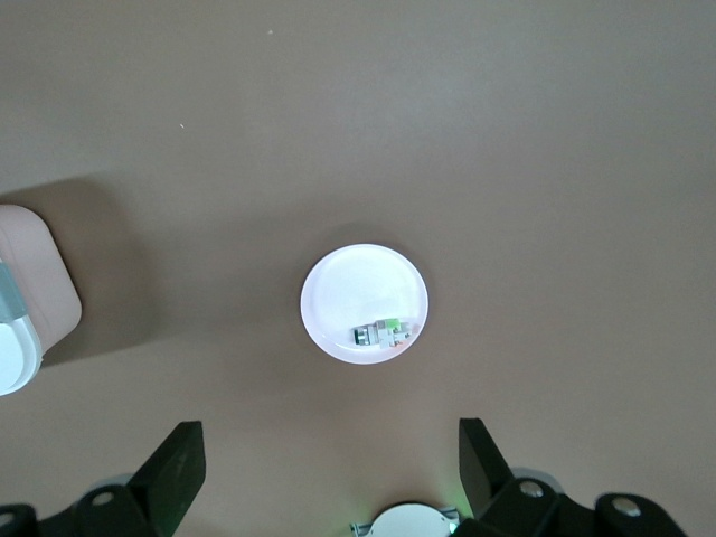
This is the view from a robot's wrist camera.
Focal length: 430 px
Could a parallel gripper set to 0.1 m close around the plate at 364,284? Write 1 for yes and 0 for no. 0
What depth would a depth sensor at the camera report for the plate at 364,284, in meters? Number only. 0.631
